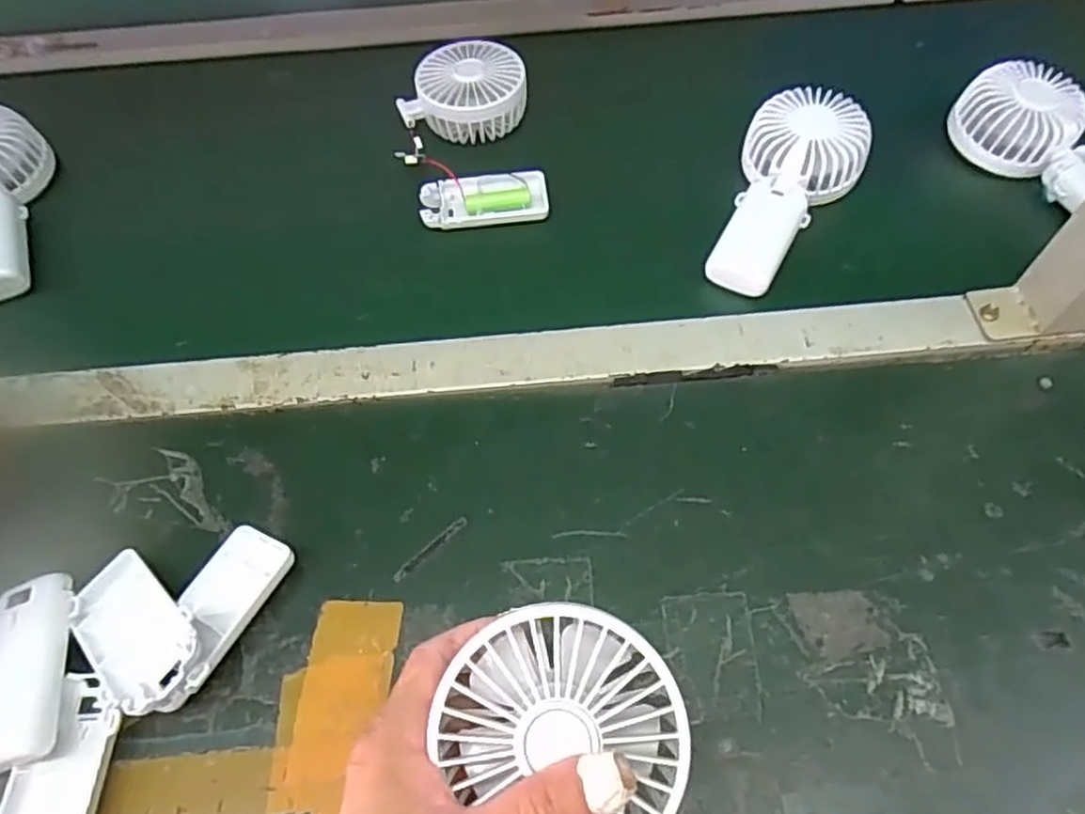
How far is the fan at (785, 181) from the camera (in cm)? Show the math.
Endpoints: (820, 86), (750, 297)
Real size ≈ 15.9 cm
Apparent size = sqrt((820 - 750)^2 + (297 - 86)^2) = 222 px
Focal length ≈ 690 px
Depth = focal length * real size / apparent size = 690 * 15.9 / 222 = 49.4 cm
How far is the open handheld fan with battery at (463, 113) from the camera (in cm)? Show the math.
Endpoints: (475, 39), (473, 228)
Real size ≈ 14.8 cm
Apparent size = sqrt((475 - 473)^2 + (228 - 39)^2) = 189 px
Depth = focal length * real size / apparent size = 690 * 14.8 / 189 = 54.0 cm
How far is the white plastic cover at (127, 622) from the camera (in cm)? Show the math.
Endpoints: (96, 575), (180, 692)
Real size ≈ 7.4 cm
Apparent size = sqrt((180 - 96)^2 + (692 - 575)^2) = 144 px
Depth = focal length * real size / apparent size = 690 * 7.4 / 144 = 35.5 cm
